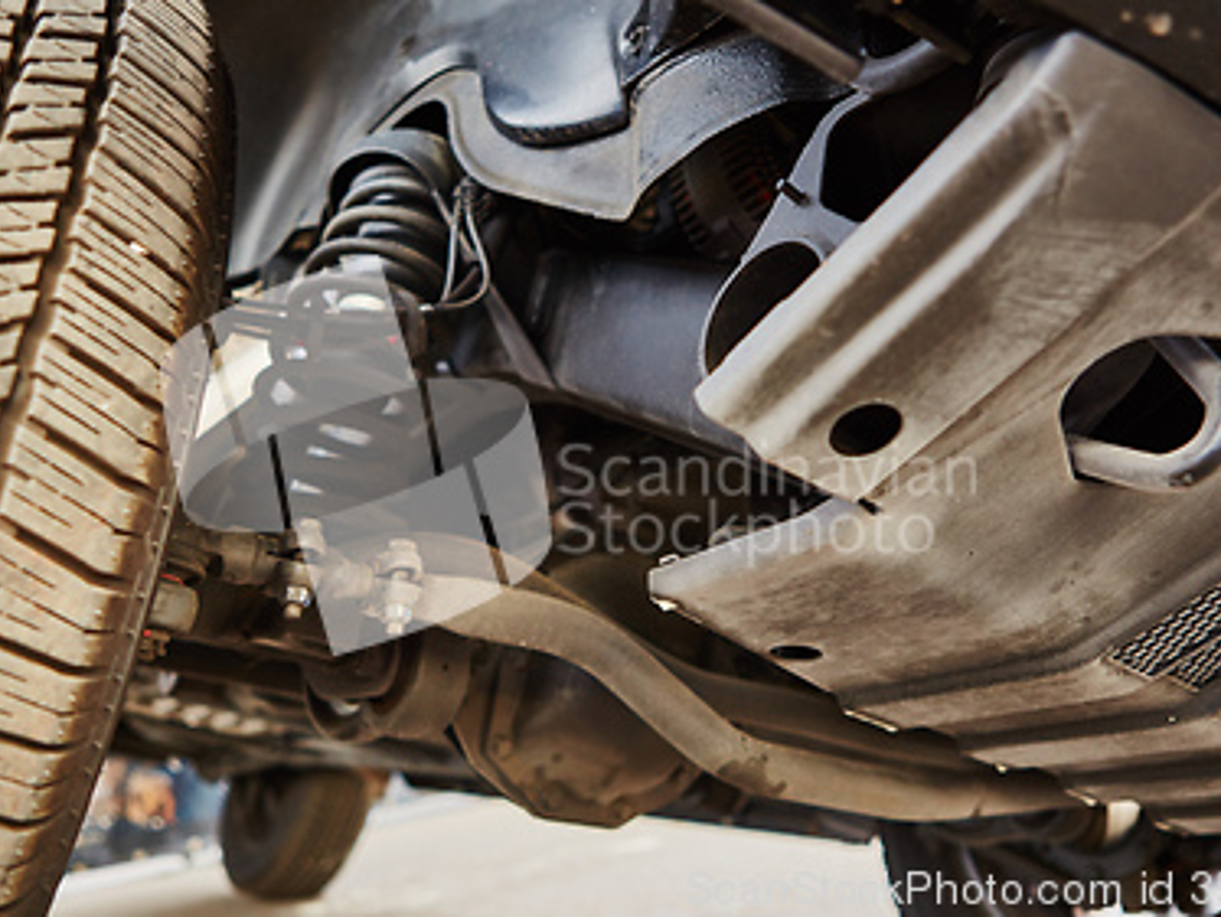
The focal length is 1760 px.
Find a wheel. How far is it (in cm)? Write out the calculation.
Location: (292, 830)
Edges: (226, 869), (373, 781)
Apparent span = sqrt((373 - 226)**2 + (869 - 781)**2) = 171 px
Actual span ~ 48.0 cm
Distance = focal length * actual span / apparent span = 1760 * 48.0 / 171 = 494.0 cm
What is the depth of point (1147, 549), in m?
2.047
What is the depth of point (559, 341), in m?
2.612
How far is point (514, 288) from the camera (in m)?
2.704
